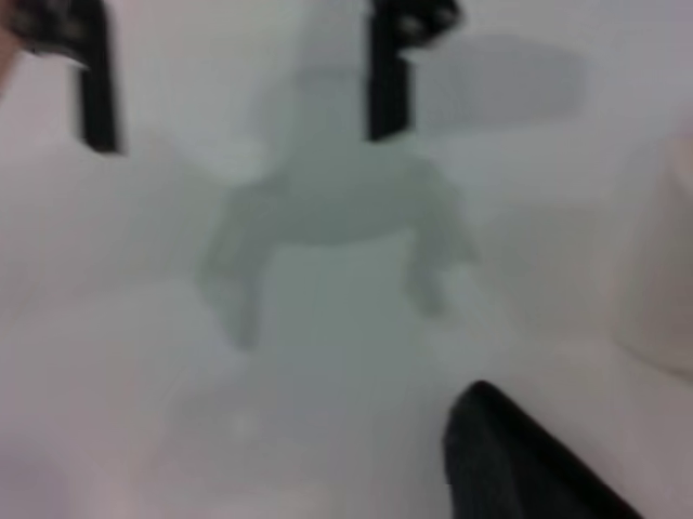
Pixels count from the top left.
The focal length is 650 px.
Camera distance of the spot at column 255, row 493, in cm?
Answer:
22.4
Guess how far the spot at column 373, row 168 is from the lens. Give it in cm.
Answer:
30.0
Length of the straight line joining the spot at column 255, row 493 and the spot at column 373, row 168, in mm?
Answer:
149
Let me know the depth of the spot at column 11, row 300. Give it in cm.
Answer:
25.7
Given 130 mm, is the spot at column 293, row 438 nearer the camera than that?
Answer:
No.
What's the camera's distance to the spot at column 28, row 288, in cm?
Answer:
26.0
